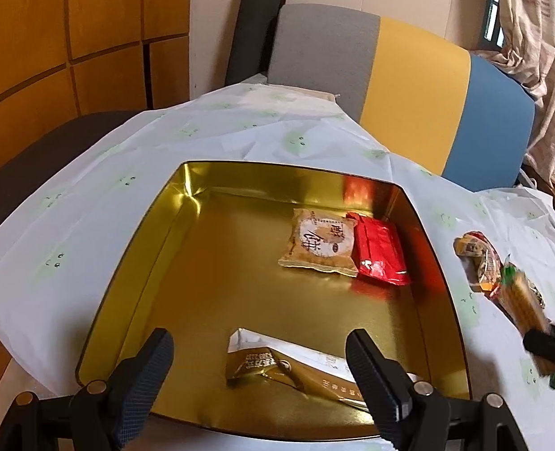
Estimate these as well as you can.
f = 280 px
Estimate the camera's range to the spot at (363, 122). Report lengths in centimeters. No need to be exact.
about 96 centimeters
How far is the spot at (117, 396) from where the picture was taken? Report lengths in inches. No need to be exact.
about 2 inches
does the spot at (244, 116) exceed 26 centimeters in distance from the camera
yes
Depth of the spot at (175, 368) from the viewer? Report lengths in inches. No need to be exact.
about 7 inches
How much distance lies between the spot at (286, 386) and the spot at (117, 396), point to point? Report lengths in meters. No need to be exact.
about 0.16 meters
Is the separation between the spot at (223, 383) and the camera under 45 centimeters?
yes
